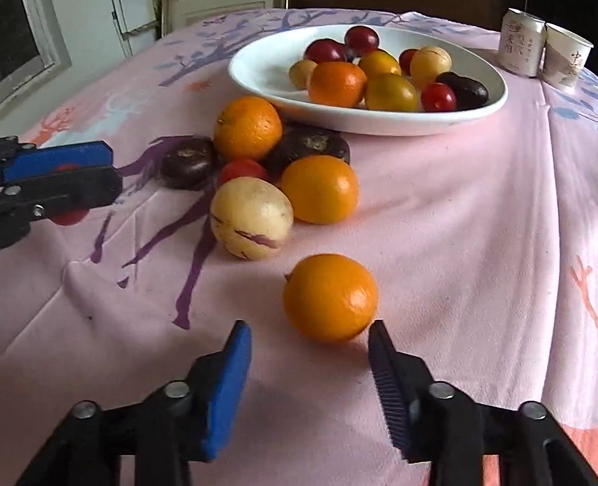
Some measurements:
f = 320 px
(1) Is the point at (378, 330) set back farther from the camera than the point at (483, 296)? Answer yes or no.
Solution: no
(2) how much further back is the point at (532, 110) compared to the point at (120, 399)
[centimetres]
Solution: 13.3 cm
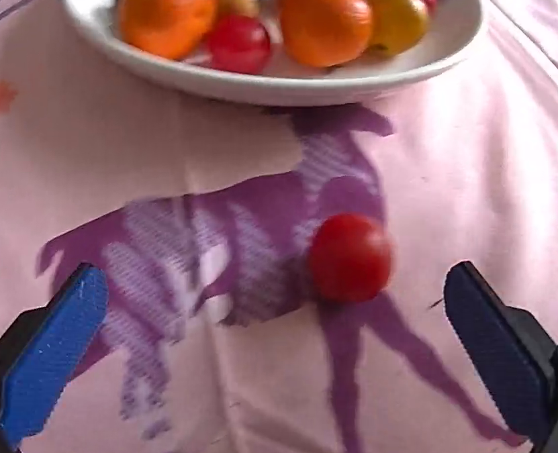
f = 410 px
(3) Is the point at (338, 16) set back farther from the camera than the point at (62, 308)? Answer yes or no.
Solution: yes
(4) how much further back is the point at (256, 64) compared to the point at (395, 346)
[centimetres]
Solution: 3.4 cm
